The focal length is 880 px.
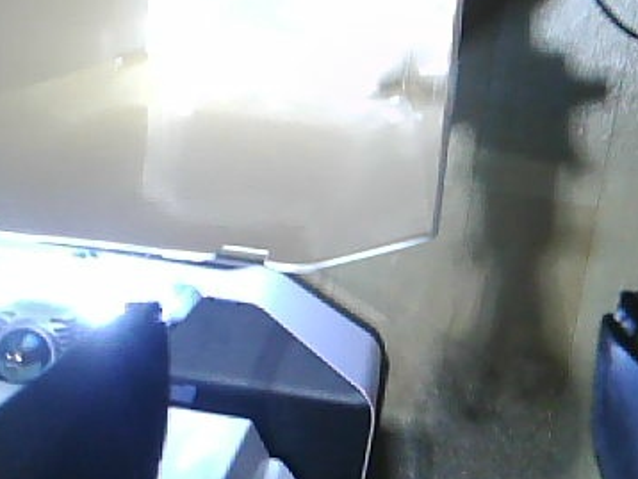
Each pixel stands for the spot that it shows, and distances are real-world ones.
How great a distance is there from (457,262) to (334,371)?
20.8 centimetres

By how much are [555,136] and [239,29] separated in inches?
12.54

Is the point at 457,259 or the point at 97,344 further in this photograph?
the point at 457,259

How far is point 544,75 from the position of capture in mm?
827

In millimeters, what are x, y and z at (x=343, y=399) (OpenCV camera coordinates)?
(21, 127, 728)

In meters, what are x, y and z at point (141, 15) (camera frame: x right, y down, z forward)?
(-0.156, -0.198, 0.780)

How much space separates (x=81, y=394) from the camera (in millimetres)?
93

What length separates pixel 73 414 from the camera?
3.70 inches

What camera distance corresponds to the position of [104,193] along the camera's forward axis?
560 millimetres

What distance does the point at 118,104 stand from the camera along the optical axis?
695mm

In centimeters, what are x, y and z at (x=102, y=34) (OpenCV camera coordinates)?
(-17.3, -16.5, 71.6)

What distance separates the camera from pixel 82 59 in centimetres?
68.7

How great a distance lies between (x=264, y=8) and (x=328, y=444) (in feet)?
1.26

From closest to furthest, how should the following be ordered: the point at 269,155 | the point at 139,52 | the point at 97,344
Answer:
the point at 97,344, the point at 269,155, the point at 139,52

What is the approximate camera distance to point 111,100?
69.3 centimetres

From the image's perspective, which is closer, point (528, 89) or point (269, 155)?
point (269, 155)

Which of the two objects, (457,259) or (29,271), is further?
(457,259)

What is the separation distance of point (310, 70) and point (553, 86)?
0.789 ft

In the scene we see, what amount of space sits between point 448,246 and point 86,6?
0.41m

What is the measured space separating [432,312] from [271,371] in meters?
0.23

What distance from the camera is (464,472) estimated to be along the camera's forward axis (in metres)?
0.94

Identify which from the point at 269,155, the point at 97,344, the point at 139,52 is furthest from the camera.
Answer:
the point at 139,52

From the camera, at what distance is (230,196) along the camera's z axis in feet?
1.84
